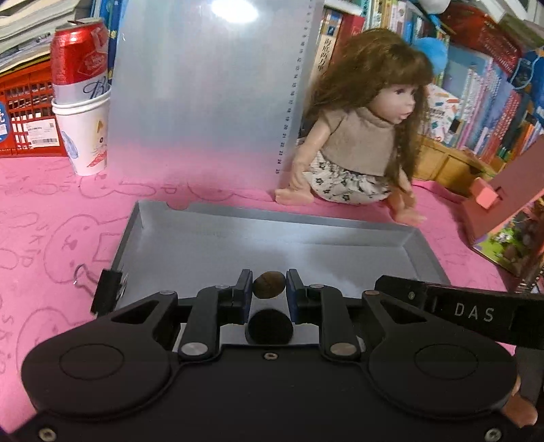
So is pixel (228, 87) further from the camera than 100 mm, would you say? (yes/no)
Yes.
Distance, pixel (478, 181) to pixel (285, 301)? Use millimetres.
About 379 mm.
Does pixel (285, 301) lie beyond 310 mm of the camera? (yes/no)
No.
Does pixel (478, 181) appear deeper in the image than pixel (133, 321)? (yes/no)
Yes.
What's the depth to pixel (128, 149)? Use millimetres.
About 248 mm.
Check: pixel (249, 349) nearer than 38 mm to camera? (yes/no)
No.
